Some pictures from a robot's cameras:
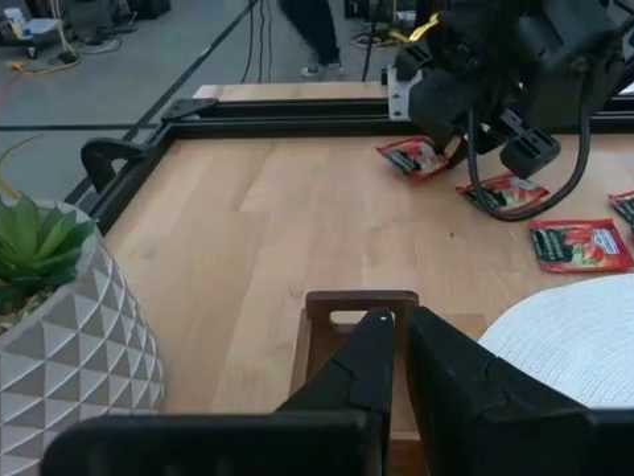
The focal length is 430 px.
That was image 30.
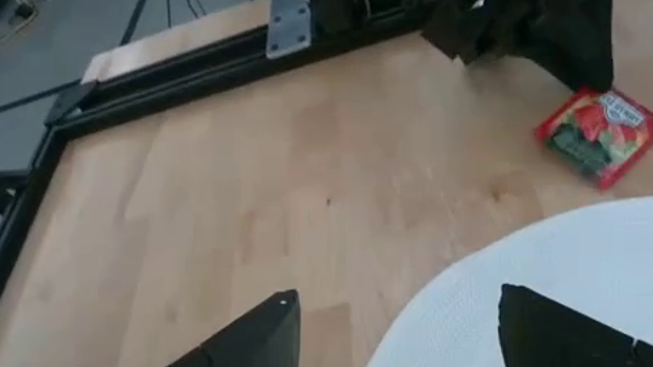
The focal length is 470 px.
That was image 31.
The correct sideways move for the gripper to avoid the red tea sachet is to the left.
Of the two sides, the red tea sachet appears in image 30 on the right.
